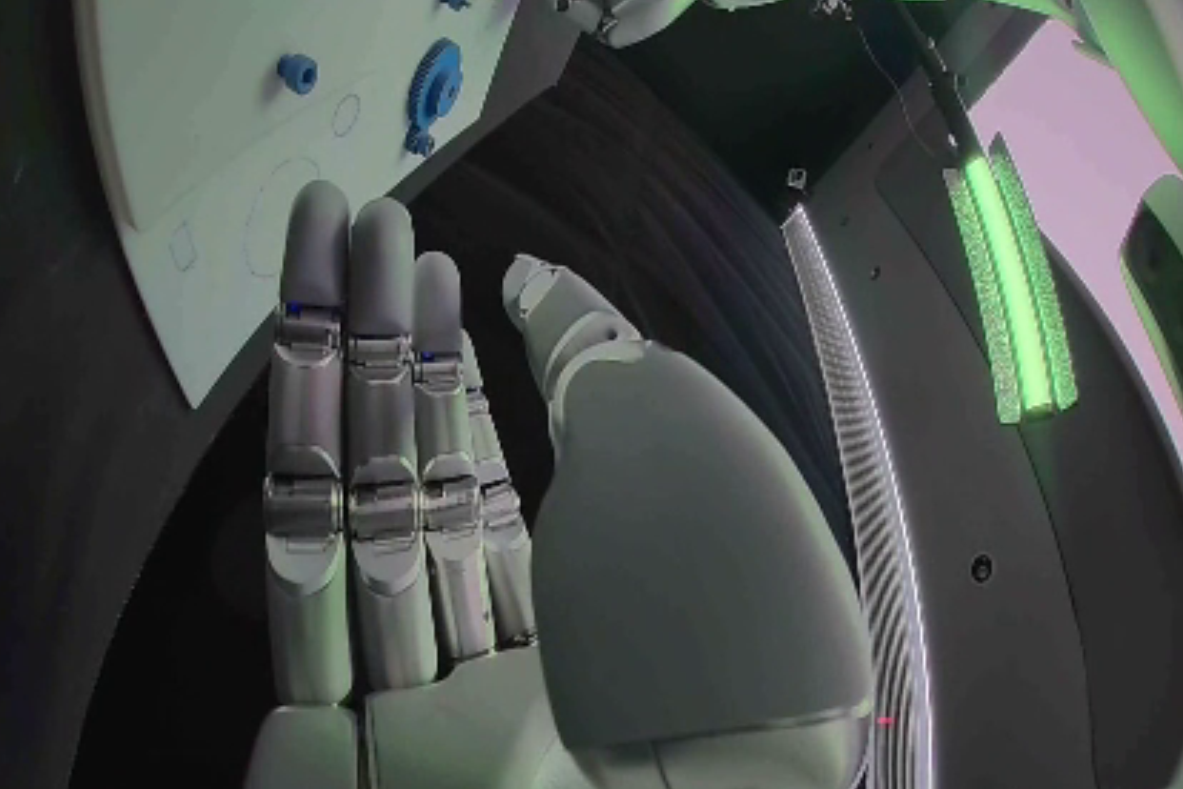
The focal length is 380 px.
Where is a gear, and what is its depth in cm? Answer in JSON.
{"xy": [435, 78], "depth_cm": 24.8}
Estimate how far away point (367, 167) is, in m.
0.247
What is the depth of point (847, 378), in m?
1.707
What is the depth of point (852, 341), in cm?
174.7
